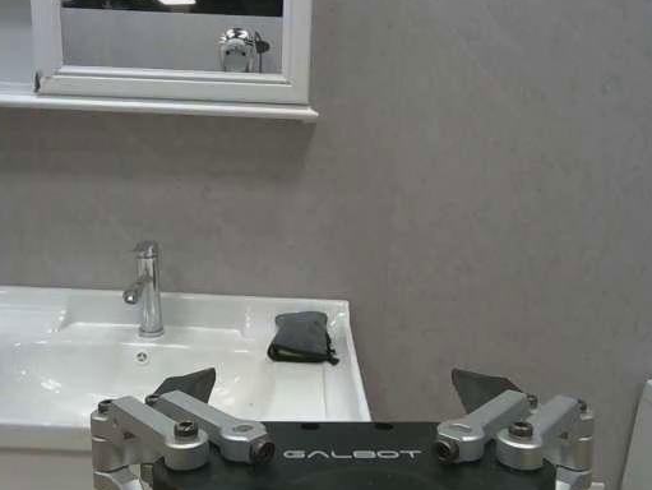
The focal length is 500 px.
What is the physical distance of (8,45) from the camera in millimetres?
956

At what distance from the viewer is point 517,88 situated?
1.000m

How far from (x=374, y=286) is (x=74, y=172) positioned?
0.661 metres

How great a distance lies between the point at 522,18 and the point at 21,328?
1152mm

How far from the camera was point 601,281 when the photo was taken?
3.510 ft

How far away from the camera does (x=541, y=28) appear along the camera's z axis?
3.219 ft

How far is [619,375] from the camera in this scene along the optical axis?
1.105 metres

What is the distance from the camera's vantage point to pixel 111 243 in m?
1.029

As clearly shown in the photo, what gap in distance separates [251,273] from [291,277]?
0.084 meters

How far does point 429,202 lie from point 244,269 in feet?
1.343

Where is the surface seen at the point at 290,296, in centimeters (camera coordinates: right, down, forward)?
(-7.8, 11.1, 106.5)

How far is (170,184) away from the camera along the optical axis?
3.320ft

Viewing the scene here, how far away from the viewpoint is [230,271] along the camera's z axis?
3.444 ft

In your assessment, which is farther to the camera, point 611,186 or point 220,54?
point 611,186

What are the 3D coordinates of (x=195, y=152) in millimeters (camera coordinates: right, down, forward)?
(-262, -185, 1002)

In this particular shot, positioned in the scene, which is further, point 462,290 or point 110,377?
point 462,290

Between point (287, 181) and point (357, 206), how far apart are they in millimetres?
152

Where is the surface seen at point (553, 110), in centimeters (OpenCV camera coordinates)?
(44.8, -26.6, 100.8)

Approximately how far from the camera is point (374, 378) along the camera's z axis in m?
1.109

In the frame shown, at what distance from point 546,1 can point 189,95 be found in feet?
2.278

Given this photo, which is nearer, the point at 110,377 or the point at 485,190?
the point at 110,377
